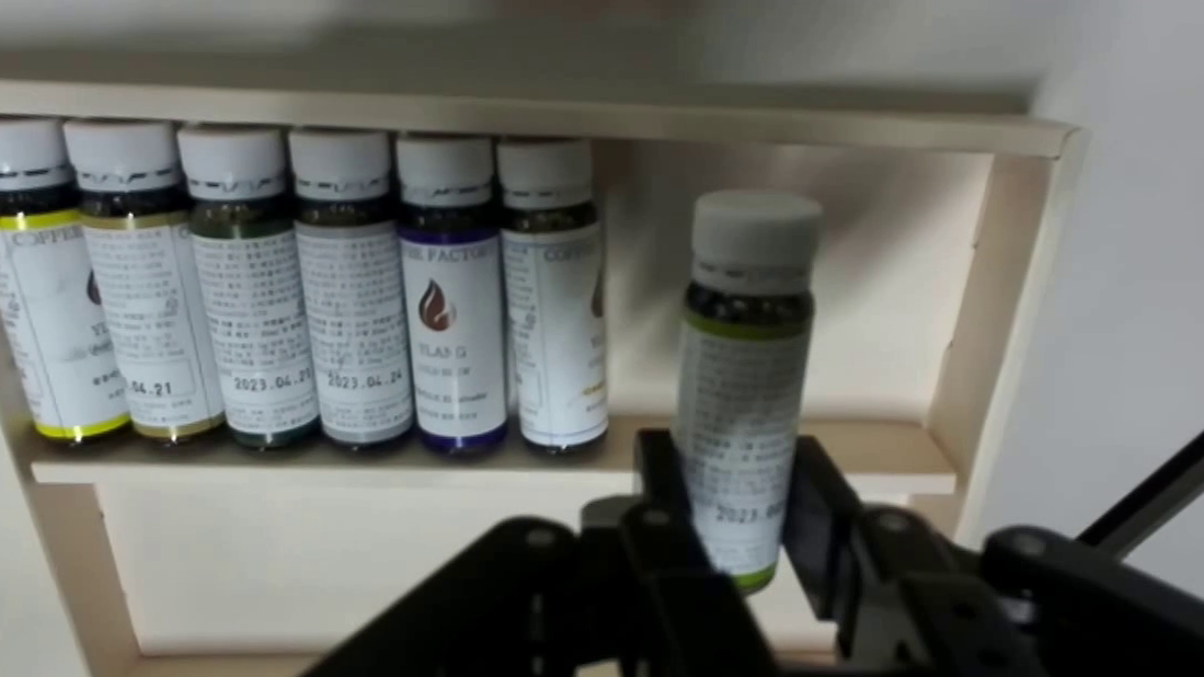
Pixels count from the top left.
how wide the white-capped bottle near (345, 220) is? About 2.3cm.
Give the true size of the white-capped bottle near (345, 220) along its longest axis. About 7.8cm.
